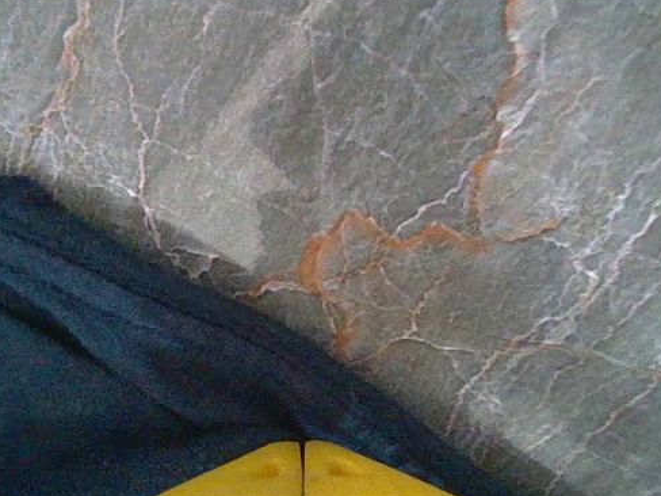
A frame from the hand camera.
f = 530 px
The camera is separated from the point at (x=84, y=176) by 87 mm.
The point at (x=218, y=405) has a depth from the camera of 92 mm.
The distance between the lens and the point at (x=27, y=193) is 88 mm.
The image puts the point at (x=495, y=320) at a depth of 86 mm.
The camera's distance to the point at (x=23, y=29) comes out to 81 mm.
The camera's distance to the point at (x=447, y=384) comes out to 90 mm.
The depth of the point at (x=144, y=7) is 78 mm.
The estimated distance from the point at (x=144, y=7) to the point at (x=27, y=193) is 37 mm.
